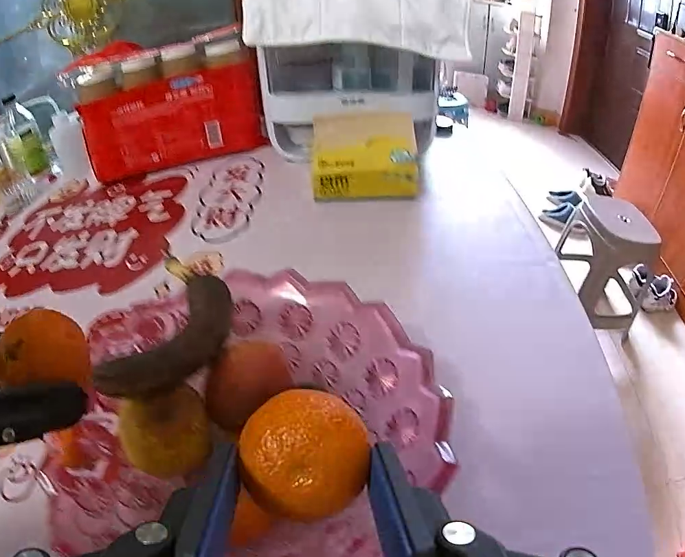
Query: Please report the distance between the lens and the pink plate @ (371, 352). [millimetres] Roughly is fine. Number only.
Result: 302
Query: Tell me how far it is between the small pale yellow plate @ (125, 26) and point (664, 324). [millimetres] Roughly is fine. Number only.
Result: not in this picture
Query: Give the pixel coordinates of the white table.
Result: (474, 283)
